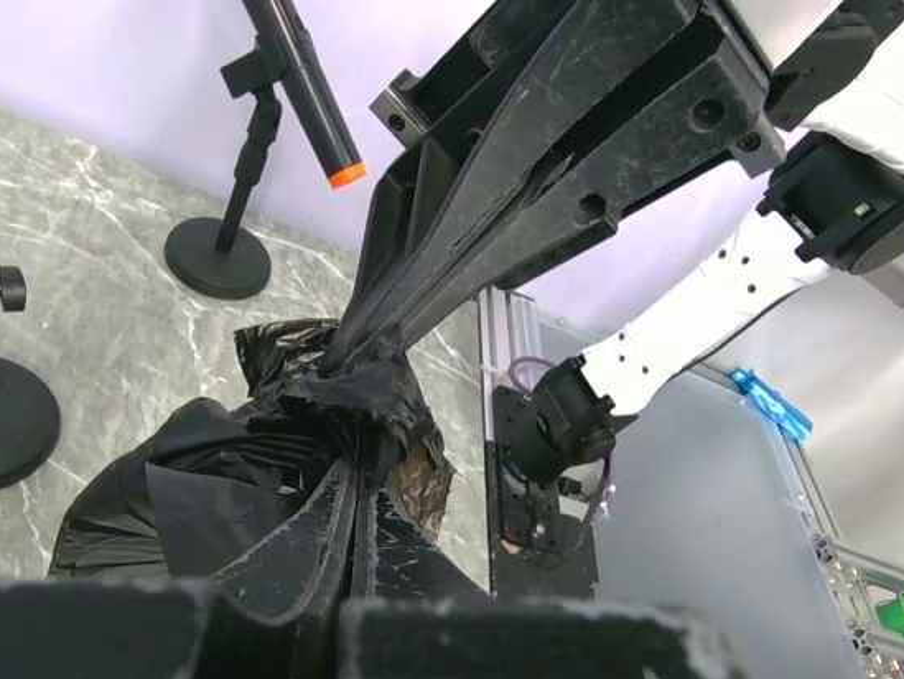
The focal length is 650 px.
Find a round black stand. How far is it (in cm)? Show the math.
Location: (239, 272)
Endpoints: (166, 241), (269, 277)
Size in pixels = √((269 − 166)² + (277 − 241)²) = 109 px
Actual size ≈ 10.8 cm
Distance from the camera = focal length × actual size / size in pixels = 650 × 10.8 / 109 = 64.4 cm
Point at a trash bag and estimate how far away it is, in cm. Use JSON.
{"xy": [181, 506], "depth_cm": 14.5}
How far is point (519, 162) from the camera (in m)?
0.16
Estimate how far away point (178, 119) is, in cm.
72.3
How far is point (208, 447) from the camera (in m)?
0.16
